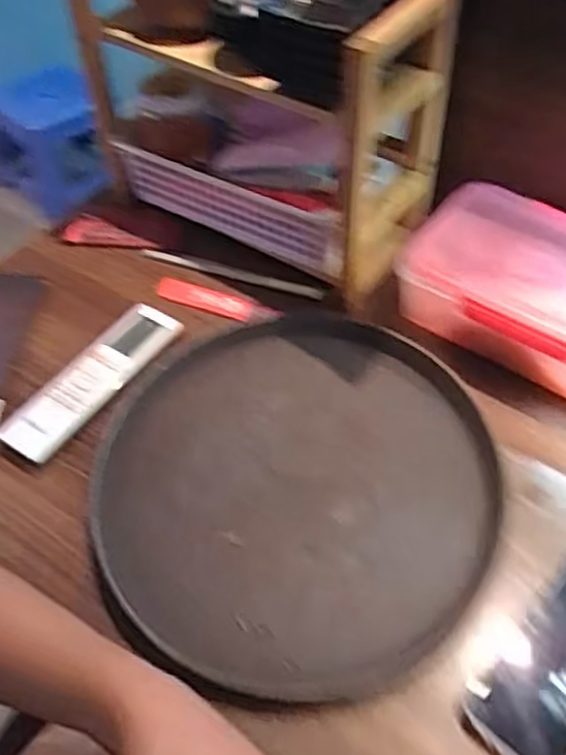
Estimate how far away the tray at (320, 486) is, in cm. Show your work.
Edges: (86, 508), (506, 508)
Physical size ≈ 36.8 cm
Size in the image = 506 − 86 = 420 px
Focal length ≈ 730 px
Distance = focal length × physical size / size in the image = 730 × 36.8 / 420 = 64.0 cm
